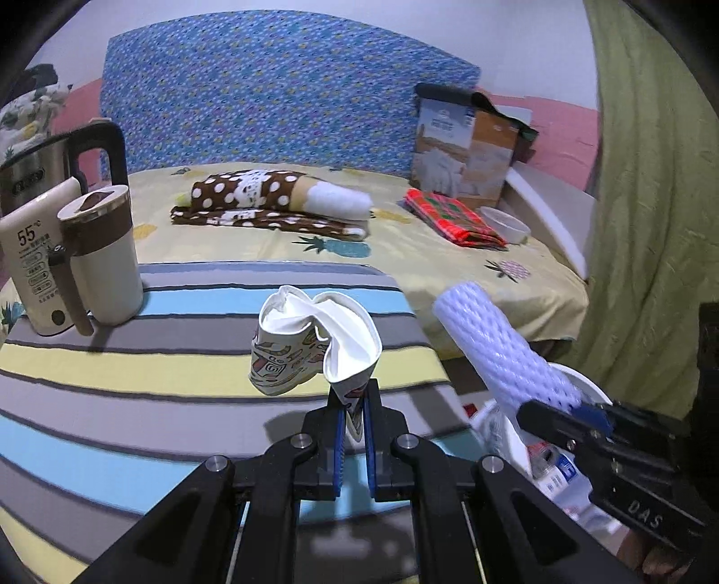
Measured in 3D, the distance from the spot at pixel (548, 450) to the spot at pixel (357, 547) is 0.23 meters.
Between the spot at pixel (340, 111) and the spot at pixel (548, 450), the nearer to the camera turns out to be the spot at pixel (548, 450).
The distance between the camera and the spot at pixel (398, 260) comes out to 0.59 meters.
